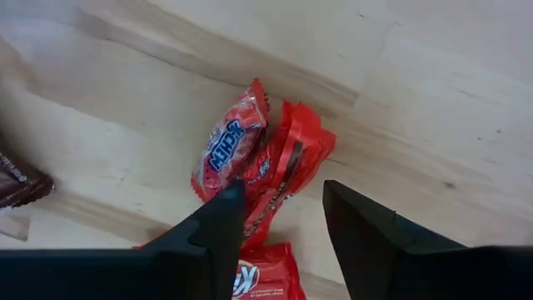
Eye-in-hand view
[request] distance from camera to the red candy seen at (237, 133) (cm)? Return JSON.
[reply] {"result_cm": 11.2}
[request] What length does the red candy seen at (237, 133) have (cm)? Return JSON.
[reply] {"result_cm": 5.6}
[request] Edge to edge, how wide is the red candy seen at (237, 133) (cm)? Return JSON.
[reply] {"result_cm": 1.9}
